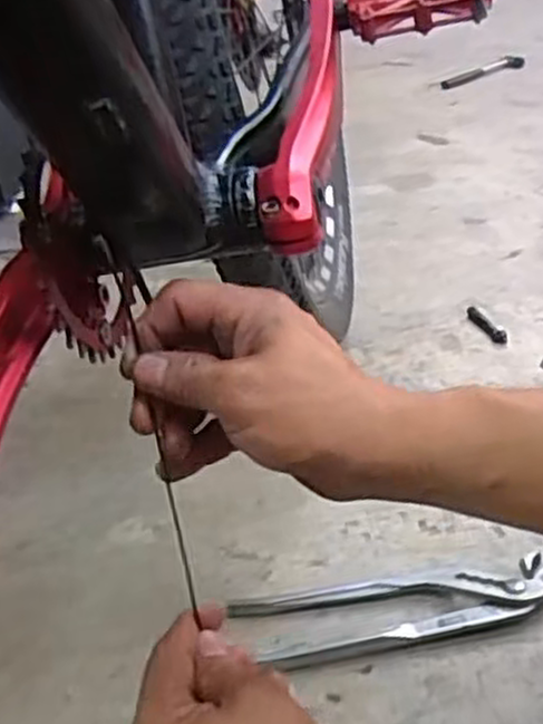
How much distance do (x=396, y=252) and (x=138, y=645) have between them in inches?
23.98

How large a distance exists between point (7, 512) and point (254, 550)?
210 mm

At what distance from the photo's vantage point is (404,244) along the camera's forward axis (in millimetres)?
1078

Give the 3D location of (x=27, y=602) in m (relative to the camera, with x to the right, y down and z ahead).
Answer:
(-0.173, 0.171, 0.657)

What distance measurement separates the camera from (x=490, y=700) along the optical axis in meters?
0.530

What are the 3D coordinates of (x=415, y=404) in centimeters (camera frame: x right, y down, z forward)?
(6.3, 1.8, 36.6)

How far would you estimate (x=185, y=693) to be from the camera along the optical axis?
0.396 m

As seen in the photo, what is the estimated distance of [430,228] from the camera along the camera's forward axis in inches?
43.96

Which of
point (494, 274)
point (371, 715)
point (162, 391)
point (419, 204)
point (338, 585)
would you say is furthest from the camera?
point (419, 204)

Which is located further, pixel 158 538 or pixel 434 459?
pixel 158 538

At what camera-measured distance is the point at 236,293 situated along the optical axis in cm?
40.1

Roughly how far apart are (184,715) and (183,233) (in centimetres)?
21.4

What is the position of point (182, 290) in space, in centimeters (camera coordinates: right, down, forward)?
(-4.1, -3.4, 40.4)

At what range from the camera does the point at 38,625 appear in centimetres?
63.9

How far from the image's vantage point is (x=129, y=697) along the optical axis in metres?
0.573

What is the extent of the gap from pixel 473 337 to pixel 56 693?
1.682 feet

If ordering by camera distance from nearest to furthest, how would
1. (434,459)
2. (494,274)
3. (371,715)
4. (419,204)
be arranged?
(434,459)
(371,715)
(494,274)
(419,204)

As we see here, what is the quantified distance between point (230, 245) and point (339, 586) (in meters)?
0.293

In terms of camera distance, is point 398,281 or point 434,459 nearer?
point 434,459

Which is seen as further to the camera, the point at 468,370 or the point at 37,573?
the point at 468,370

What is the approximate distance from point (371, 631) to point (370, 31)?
1.285 ft

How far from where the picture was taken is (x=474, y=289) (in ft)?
3.146

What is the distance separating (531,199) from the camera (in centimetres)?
117.8
